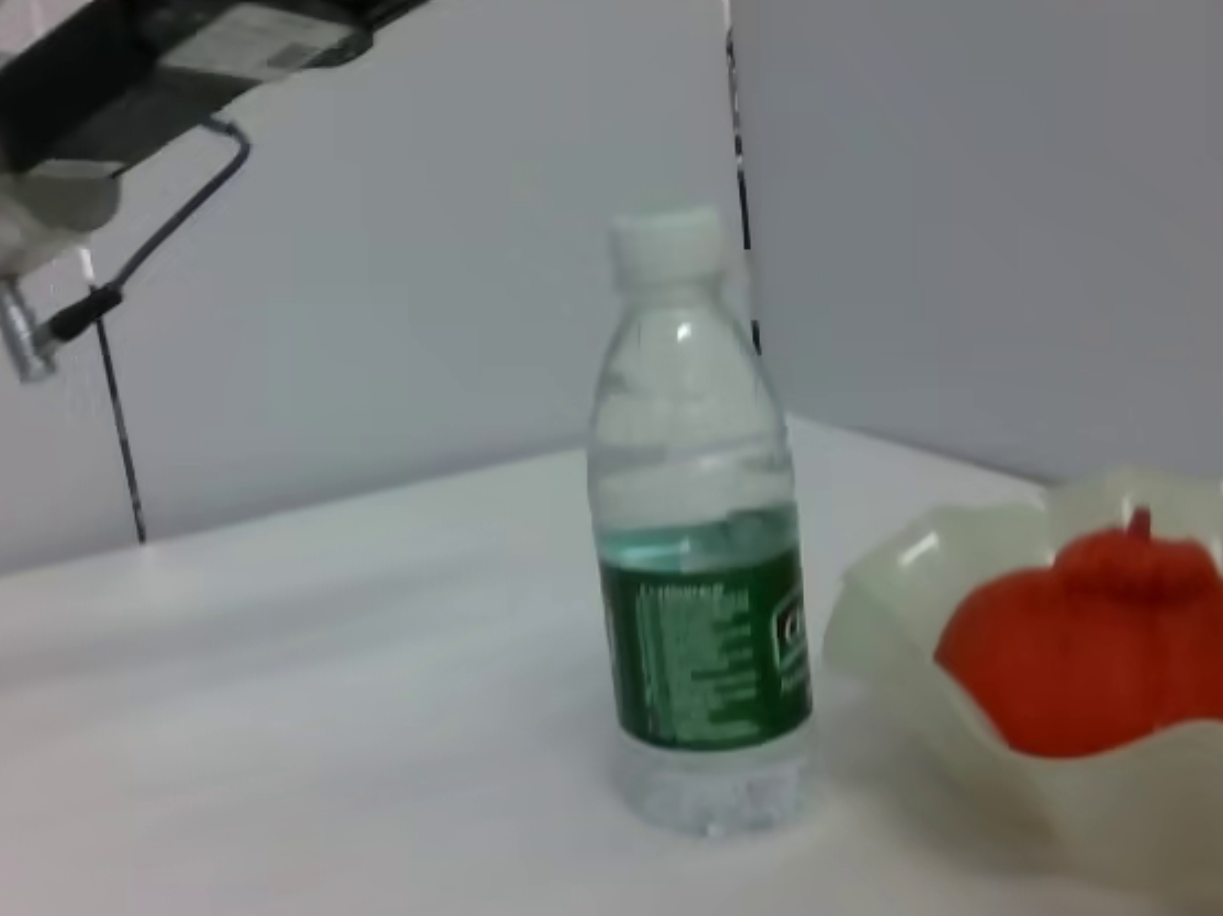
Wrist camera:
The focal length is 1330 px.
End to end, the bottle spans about eighteen centimetres.
